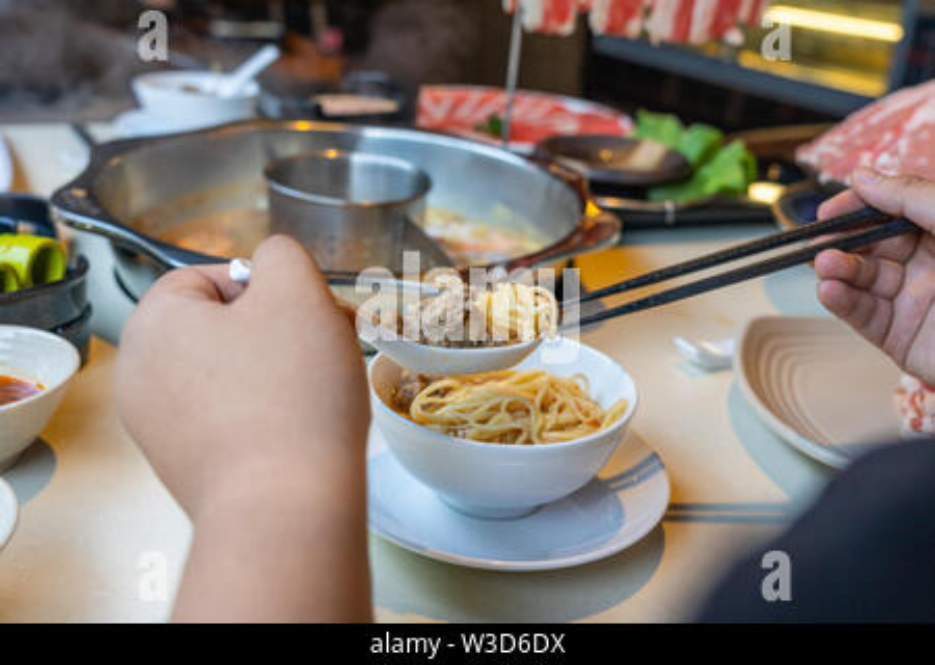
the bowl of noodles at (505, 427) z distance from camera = 56 centimeters.
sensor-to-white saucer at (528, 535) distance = 55 centimeters.
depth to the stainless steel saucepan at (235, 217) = 93 centimeters.
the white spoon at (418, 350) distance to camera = 54 centimeters.
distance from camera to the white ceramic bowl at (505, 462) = 52 centimeters.
